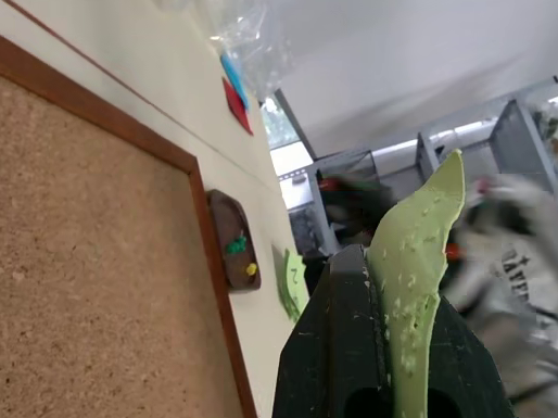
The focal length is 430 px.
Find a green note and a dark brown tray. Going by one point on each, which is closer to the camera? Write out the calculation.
Green note: at (406, 258), depth ≈ 7.5 cm
Dark brown tray: at (227, 214), depth ≈ 37.2 cm
Depths: 7.5 < 37.2
Closer: green note
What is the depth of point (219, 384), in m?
0.265
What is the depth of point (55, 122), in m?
0.181
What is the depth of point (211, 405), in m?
0.246
